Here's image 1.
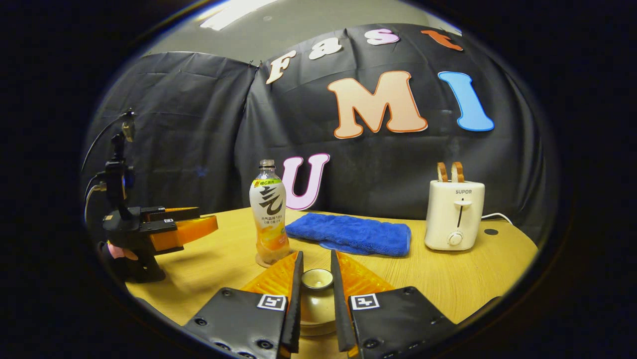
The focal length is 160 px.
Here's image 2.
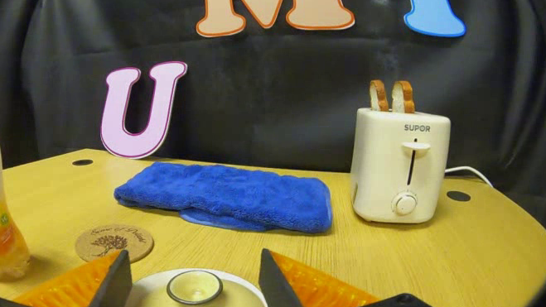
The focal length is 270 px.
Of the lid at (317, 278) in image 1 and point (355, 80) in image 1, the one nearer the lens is the lid at (317, 278) in image 1.
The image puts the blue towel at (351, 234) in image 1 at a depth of 377 mm.
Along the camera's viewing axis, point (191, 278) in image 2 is 131 mm out.
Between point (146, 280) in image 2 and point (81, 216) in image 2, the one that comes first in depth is point (146, 280) in image 2.
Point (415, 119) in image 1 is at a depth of 483 mm.
